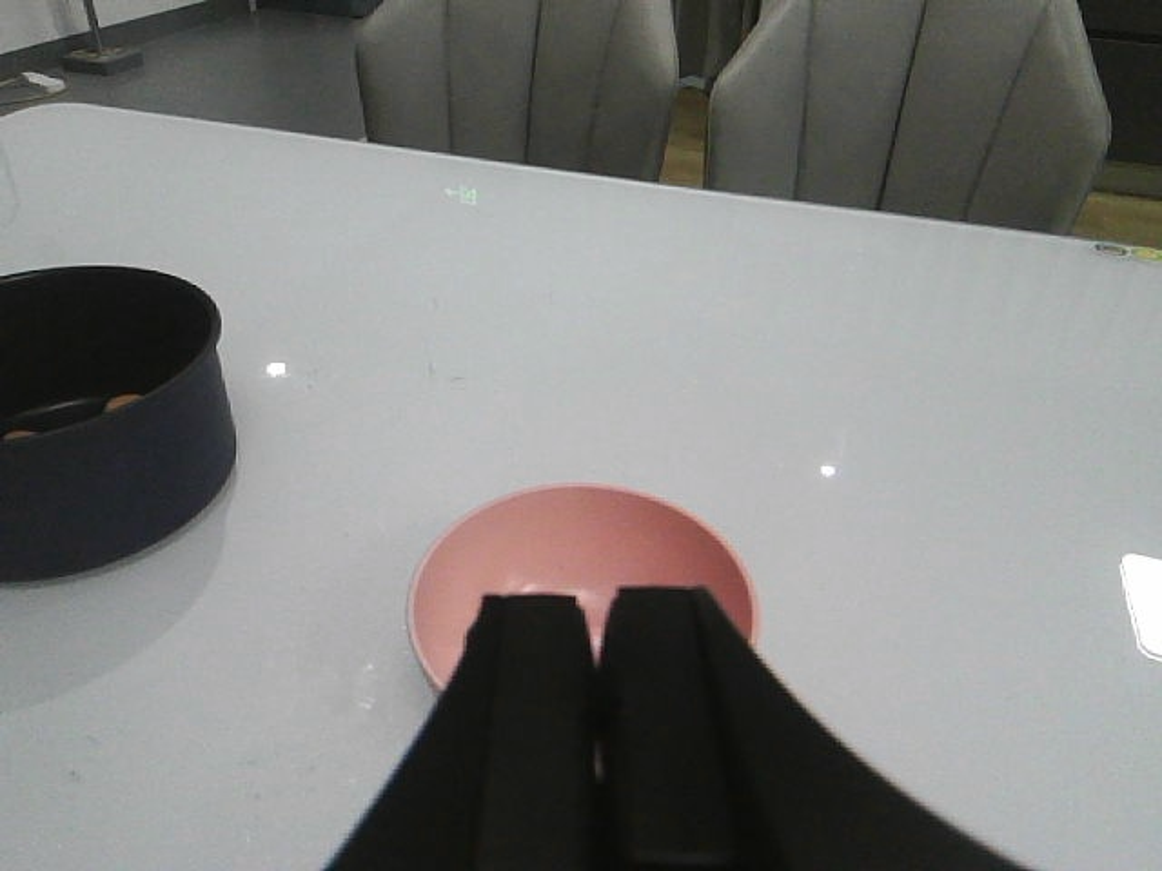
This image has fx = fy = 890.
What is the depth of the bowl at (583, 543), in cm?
36.7
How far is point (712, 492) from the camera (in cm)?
49.3
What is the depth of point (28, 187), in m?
0.828
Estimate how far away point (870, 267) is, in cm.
73.5
